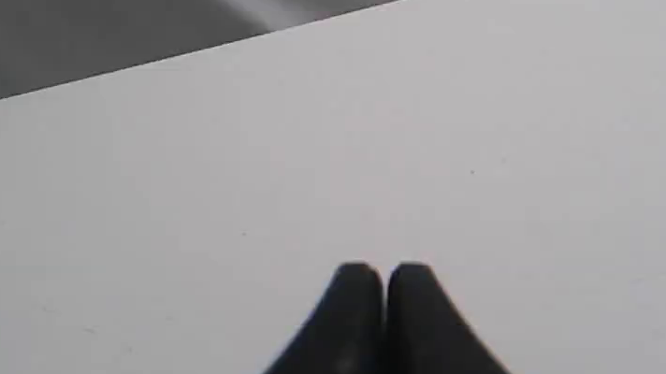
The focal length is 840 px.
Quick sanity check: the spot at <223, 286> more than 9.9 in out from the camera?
yes

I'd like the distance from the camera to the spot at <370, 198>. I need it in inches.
Close to 18.8 in.

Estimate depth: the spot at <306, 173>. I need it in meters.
0.512 m or so.

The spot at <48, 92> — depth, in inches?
Looks like 26.8 in.

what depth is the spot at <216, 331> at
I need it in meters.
Somewhere near 0.407 m.

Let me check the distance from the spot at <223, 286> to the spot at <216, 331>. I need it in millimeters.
Close to 33 mm.

